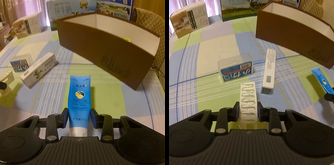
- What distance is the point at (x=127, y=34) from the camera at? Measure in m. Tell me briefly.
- Somewhere near 0.370 m.
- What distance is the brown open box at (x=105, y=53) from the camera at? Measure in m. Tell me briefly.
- Somewhere near 0.240 m.
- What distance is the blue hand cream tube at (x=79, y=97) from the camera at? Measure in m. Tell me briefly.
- Somewhere near 0.153 m.
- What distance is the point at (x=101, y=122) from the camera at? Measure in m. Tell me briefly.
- Somewhere near 0.093 m.
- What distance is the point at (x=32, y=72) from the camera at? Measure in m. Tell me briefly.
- Somewhere near 0.237 m.
